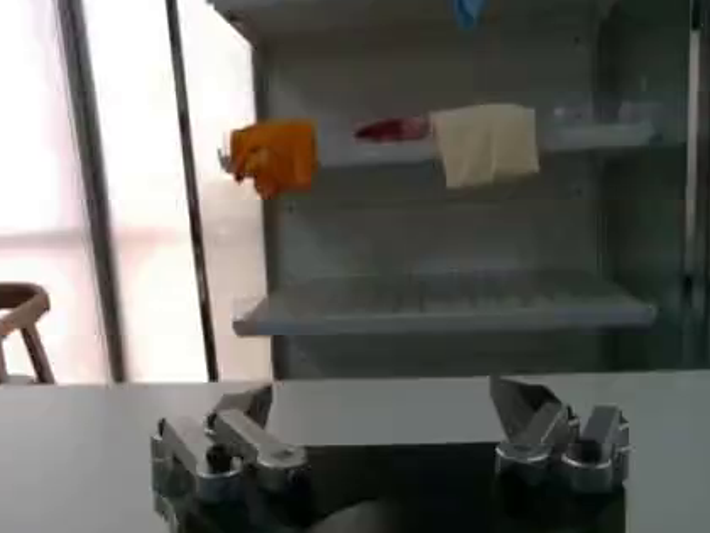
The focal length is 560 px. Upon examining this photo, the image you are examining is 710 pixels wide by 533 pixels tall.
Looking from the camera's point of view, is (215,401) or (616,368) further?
(616,368)

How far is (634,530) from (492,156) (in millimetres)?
867

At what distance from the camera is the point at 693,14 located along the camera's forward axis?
934 mm

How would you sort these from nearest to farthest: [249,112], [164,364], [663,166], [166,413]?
1. [166,413]
2. [663,166]
3. [249,112]
4. [164,364]

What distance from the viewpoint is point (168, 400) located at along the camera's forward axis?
25.82 inches

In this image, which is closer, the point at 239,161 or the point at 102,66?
the point at 239,161

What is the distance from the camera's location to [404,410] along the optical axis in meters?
0.575

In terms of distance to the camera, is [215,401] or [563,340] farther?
[563,340]

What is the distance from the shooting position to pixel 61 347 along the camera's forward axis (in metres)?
2.084

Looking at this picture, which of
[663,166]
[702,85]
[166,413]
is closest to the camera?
[166,413]

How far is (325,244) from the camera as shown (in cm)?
158.0

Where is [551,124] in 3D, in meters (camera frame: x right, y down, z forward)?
(0.517, -0.371, 1.459)

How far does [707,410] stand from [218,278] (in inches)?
62.37

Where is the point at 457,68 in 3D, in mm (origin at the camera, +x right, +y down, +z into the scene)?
(273, -524, 1490)

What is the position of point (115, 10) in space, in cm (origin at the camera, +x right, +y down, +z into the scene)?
(-77.1, -82.2, 183.5)

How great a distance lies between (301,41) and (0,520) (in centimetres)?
133.3

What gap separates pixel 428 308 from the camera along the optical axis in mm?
1232

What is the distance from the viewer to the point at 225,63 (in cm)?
177.0

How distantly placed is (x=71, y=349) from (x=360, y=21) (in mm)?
1563

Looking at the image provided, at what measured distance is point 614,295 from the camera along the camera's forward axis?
1235 millimetres

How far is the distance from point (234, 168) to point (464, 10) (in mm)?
572

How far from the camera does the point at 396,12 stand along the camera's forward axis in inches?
51.06

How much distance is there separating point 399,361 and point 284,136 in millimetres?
707
